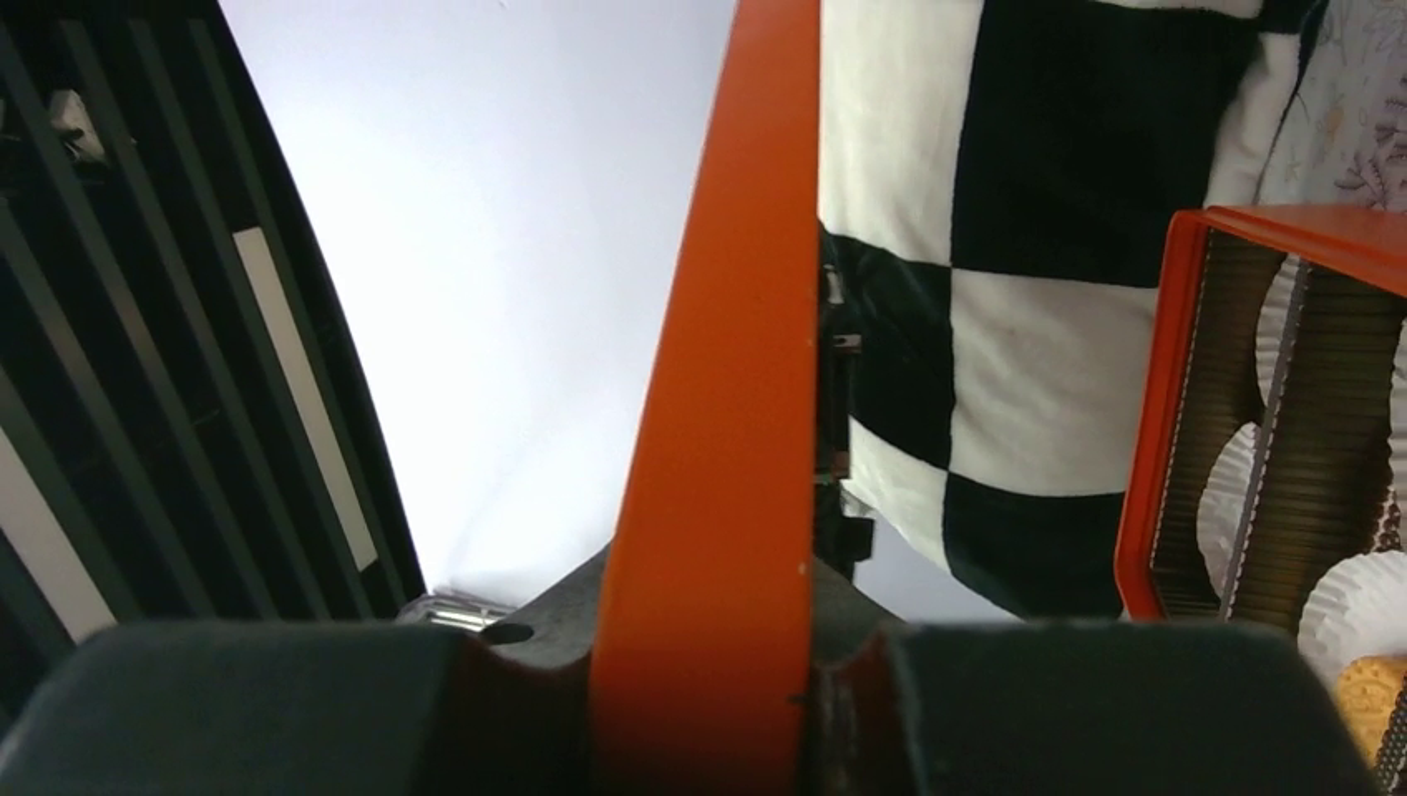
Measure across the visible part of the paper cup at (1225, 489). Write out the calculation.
True size ≈ 7.1 cm
Edges: (1205, 565), (1242, 427)
Size in pixels = √((1242 - 1205)² + (565 - 427)²) = 143 px
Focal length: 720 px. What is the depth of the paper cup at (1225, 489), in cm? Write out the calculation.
Distance = focal length · true size / size in pixels = 720 · 7.1 / 143 = 35.7 cm
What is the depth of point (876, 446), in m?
0.552
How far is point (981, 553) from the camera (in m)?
0.518
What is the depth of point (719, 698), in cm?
7.0
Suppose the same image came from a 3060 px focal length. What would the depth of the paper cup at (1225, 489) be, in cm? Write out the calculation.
Distance = focal length · true size / size in pixels = 3060 · 7.1 / 143 = 151.9 cm
